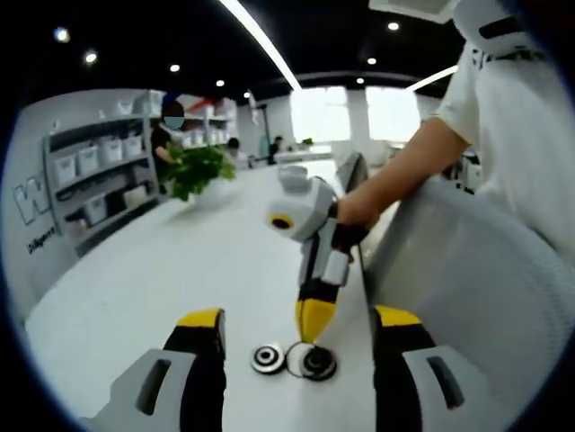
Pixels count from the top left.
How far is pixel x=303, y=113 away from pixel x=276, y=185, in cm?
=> roughly 444.3 cm
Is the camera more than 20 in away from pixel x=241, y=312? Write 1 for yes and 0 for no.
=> 0
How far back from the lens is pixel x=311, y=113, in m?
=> roughly 4.527 m
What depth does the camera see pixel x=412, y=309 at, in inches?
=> roughly 8.1 in
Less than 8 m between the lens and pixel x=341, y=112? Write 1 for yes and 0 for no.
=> 1
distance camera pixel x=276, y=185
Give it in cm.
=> roughly 104.2 cm
